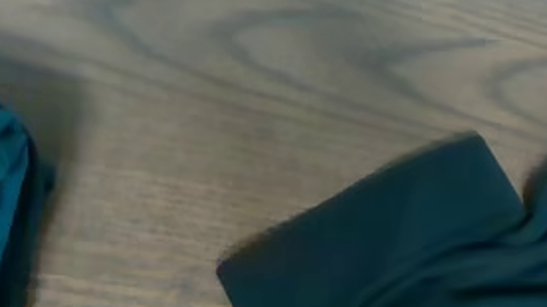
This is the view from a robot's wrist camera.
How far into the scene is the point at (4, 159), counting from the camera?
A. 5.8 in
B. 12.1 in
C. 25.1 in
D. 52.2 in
B
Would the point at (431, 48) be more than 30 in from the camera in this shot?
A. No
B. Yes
A
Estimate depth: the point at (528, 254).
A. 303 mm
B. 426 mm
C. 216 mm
B
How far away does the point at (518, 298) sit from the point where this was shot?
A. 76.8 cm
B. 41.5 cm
B
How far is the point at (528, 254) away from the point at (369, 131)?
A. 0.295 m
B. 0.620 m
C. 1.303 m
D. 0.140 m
D
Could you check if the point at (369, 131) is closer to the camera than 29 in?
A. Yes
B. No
A
